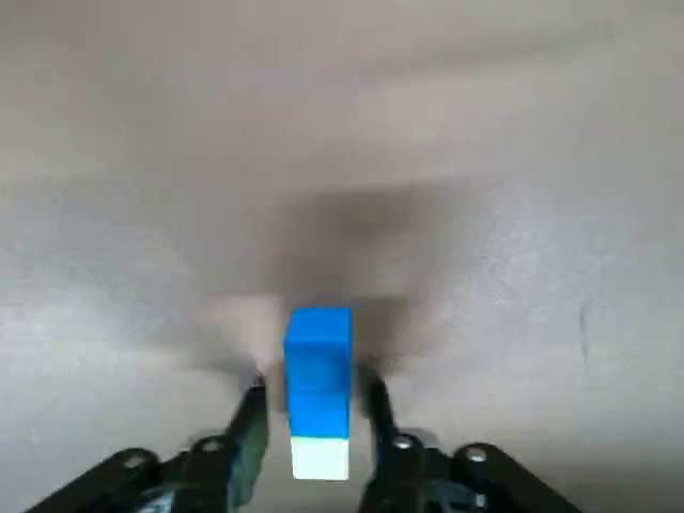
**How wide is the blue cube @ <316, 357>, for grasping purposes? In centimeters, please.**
Roughly 2.0cm.

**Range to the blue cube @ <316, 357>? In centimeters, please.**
Estimated at 12.1cm.

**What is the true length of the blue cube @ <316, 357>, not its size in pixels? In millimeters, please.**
Looks like 58mm.

